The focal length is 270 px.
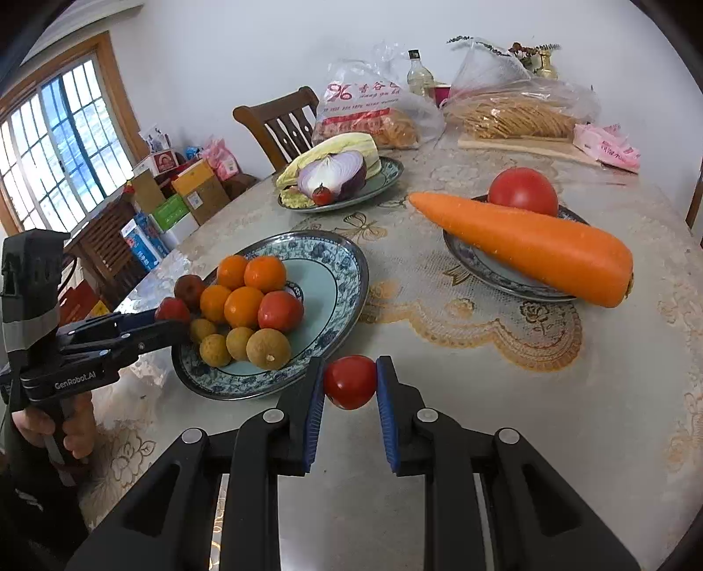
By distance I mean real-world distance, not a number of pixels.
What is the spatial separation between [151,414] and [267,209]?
323 mm

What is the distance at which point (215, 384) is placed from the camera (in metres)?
0.16

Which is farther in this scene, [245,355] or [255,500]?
[245,355]

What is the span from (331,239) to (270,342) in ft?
0.38

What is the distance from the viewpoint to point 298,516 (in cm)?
10.2

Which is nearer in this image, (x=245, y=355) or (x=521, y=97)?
(x=245, y=355)

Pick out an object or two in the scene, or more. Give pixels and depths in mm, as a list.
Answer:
- fruit plate (343,281): 205 mm
- long carrot (523,246): 135 mm
- small tomato (350,382): 106 mm
- tablecloth (483,395): 127 mm
- cherry tomato (323,194): 275 mm
- onion (334,176): 284 mm

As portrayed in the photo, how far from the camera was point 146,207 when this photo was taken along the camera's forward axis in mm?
1252

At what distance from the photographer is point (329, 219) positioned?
0.30 m

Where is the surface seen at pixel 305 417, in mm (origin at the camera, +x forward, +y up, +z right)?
(78, -38, -15)

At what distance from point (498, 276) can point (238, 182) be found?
68.62 inches

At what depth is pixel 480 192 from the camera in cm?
27.5

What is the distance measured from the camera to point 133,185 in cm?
114.4

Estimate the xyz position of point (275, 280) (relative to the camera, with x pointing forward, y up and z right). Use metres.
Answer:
(0.208, 0.011, -0.061)

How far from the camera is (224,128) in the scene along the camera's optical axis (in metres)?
1.34

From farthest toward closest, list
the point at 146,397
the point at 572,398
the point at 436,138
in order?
1. the point at 436,138
2. the point at 146,397
3. the point at 572,398

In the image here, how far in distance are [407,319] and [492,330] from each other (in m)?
0.06

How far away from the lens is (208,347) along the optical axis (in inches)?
6.64
